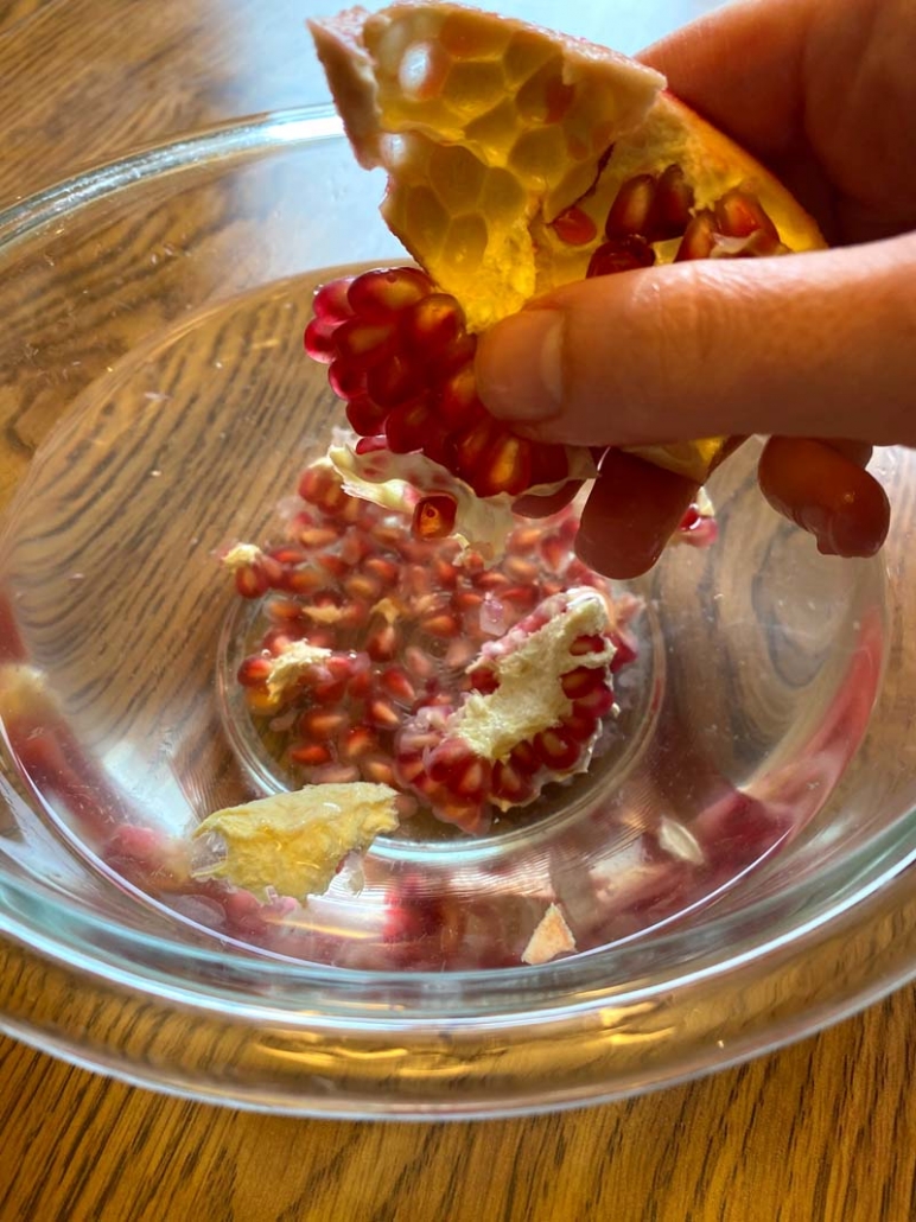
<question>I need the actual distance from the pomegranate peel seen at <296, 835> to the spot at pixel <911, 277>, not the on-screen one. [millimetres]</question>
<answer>My estimate is 177 mm.</answer>
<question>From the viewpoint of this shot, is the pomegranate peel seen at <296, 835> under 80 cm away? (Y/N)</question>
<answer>Y</answer>
